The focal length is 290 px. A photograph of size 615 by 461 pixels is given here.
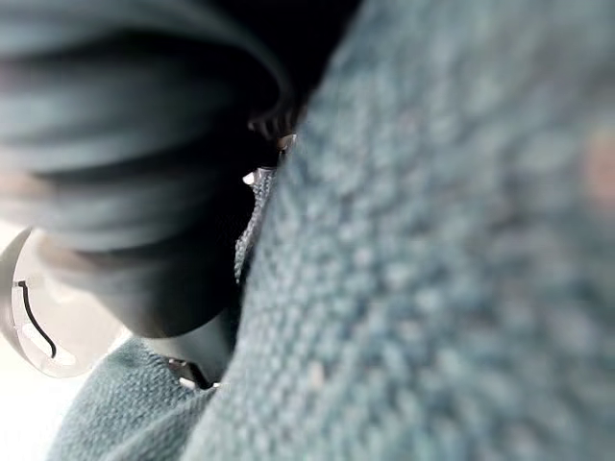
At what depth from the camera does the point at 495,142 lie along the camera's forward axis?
0.165 ft

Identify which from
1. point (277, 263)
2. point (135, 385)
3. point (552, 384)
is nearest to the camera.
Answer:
point (552, 384)

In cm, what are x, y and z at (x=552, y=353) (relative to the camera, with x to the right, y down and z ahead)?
(2.8, 1.2, 3.3)

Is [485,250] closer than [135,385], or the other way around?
[485,250]

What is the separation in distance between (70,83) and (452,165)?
0.170 ft

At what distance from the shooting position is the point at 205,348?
0.239ft

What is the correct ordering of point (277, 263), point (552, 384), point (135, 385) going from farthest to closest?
point (135, 385) > point (277, 263) > point (552, 384)

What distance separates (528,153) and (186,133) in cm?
5.5

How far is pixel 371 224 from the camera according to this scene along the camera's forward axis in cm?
4.5

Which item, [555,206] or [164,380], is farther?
[164,380]

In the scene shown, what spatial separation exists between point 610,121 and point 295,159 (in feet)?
0.162

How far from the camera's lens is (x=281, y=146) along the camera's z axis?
62 mm

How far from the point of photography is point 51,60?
0.036 metres

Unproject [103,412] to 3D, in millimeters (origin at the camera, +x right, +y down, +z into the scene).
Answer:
(-60, 52, 89)

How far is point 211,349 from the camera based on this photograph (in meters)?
0.074

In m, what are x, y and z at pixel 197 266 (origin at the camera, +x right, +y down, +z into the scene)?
(-0.022, 0.005, 0.061)

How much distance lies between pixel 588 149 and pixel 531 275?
2.6cm

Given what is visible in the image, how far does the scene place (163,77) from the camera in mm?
40

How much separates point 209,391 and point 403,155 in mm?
68

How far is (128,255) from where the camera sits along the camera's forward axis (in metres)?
0.057

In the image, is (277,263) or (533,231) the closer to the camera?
(533,231)

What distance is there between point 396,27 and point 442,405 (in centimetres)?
5.3

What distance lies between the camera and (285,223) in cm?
6.0
